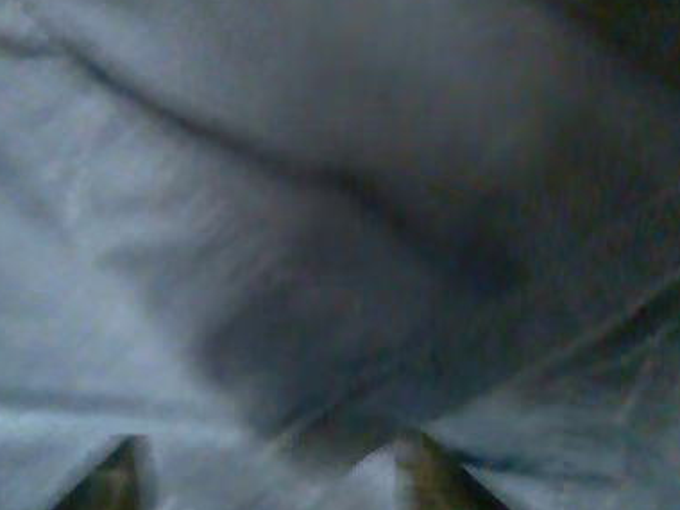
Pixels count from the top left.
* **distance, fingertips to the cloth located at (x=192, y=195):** 6.5 centimetres
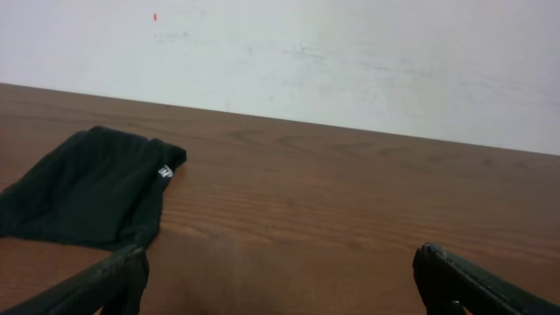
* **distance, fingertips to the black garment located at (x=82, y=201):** 29.2 centimetres
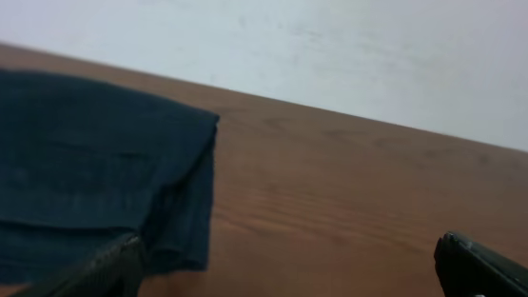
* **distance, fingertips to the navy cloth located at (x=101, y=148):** 27.5 centimetres
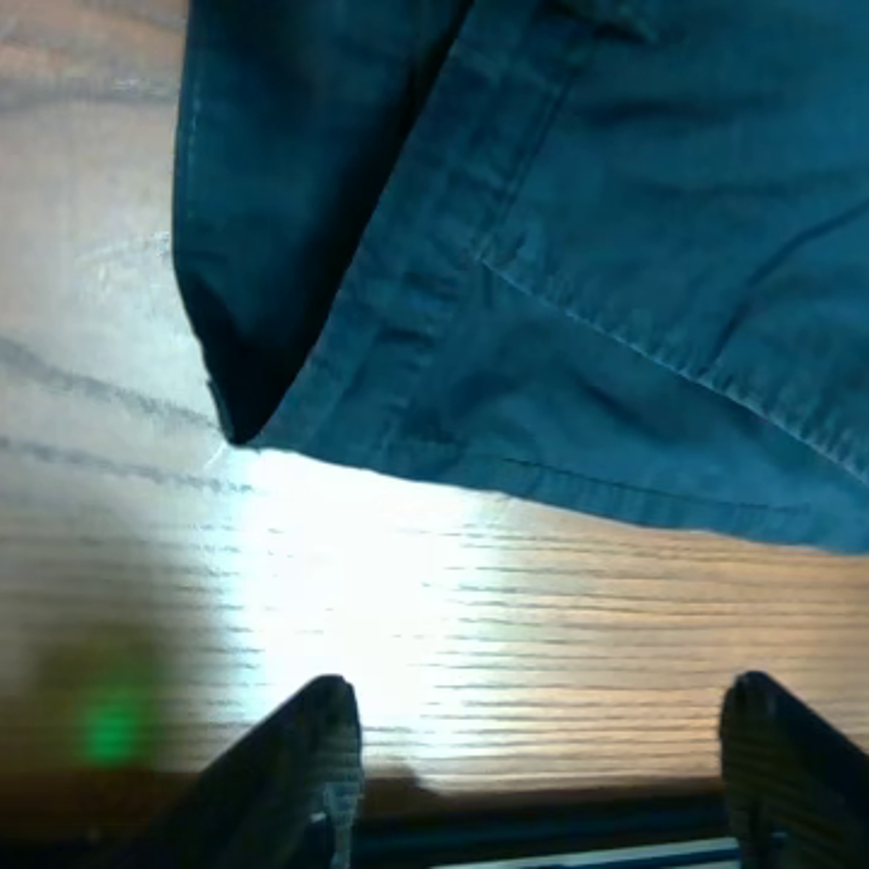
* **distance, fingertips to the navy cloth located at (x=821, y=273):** 13.7 centimetres
